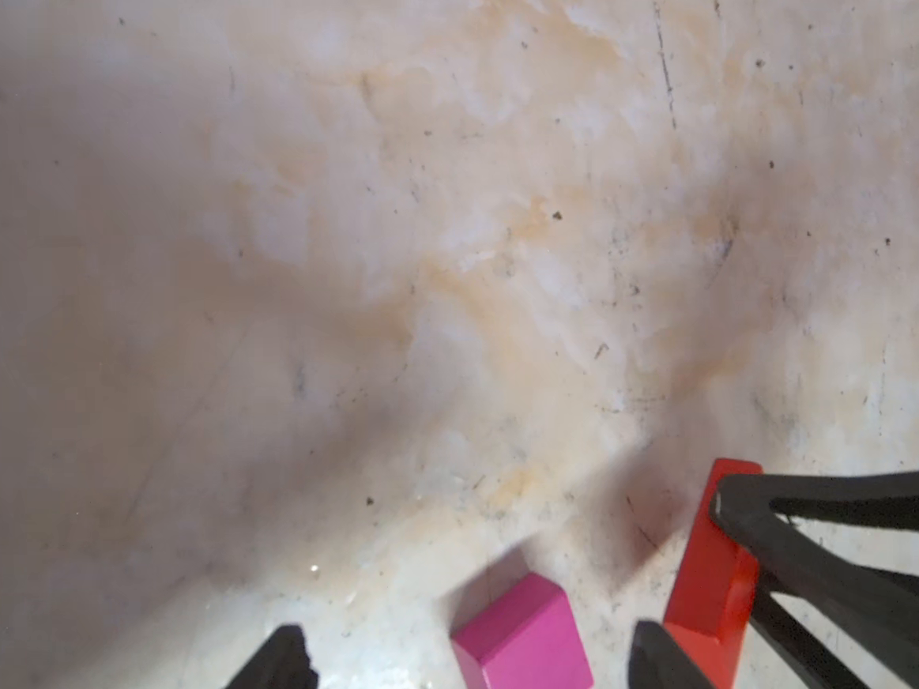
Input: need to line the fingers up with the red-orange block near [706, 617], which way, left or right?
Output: right
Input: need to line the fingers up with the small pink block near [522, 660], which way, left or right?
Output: right
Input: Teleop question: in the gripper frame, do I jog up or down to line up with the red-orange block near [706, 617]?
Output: down
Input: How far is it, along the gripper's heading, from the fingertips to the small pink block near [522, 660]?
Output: about 2.6cm
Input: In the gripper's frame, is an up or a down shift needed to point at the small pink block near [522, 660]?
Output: down
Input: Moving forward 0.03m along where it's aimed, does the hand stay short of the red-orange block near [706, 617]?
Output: yes
